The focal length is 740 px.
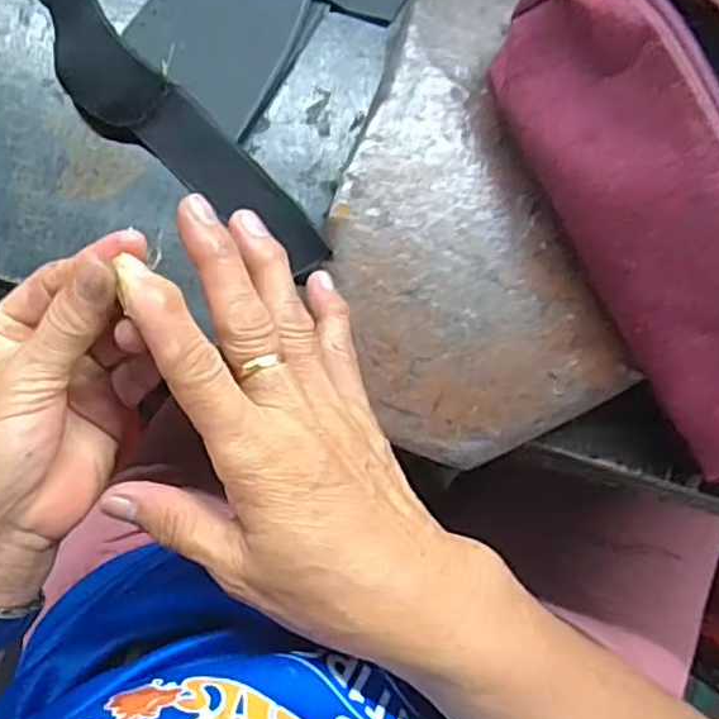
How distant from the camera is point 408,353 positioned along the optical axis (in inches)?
13.29

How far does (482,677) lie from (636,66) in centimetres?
22.2

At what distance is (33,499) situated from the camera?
0.249 meters

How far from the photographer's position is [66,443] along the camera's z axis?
0.266m

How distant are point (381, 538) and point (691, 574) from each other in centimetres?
34.9

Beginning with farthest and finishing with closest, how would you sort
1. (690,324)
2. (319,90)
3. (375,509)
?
(319,90), (690,324), (375,509)

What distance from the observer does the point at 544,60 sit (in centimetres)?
32.0

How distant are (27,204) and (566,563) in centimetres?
38.3

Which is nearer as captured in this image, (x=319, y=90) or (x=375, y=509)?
(x=375, y=509)

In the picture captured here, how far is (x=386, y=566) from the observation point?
24.9cm

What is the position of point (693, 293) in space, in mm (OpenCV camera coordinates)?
(118, -23, 312)

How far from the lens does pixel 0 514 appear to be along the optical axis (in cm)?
24.0

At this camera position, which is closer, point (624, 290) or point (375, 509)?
point (375, 509)

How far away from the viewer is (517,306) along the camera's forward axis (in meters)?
0.349

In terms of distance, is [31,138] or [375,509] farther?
[31,138]

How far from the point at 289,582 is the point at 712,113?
214 millimetres

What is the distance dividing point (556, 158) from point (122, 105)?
190 mm

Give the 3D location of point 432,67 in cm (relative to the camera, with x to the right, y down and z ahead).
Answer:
(2.6, -13.0, 35.5)

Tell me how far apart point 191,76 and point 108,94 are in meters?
0.040

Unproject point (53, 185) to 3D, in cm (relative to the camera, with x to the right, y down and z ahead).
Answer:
(-15.0, -8.4, 33.8)

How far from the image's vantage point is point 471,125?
35.6cm

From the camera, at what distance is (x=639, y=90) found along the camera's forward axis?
302mm

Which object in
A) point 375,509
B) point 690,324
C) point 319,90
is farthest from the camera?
point 319,90
